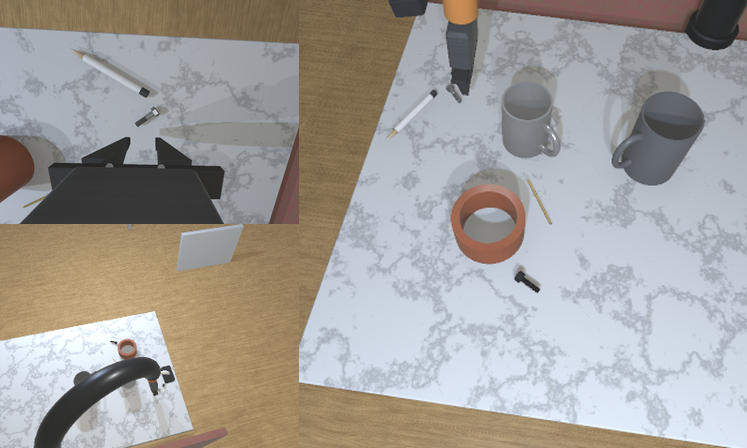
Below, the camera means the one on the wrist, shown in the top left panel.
teleop check: sideways distance from claw to the driver bit?
[A] 19.4cm to the left
[B] 19.4cm to the right
Answer: [A] 19.4cm to the left
Report the horizontal and vertical correction that brings the gripper in line with the pen.
[A] 4.0cm to the left; 8.3cm down
[B] 4.0cm to the right; 8.3cm up
[C] 4.0cm to the left; 8.3cm up
[D] 4.0cm to the right; 8.3cm down
Answer: [C] 4.0cm to the left; 8.3cm up
does the bolt fall within 2.2cm of gripper tips
[A] No
[B] Yes
Answer: [A] No
Is the driver bit higher or lower than the gripper's aim point in the wrist camera, and by what distance?
[A] 13.2cm up
[B] 13.2cm down
Answer: [B] 13.2cm down
If we only count the gripper's forward direction, how far is the driver bit from the fingertips?
[A] 2.9cm
[B] 1.5cm
Answer: [A] 2.9cm
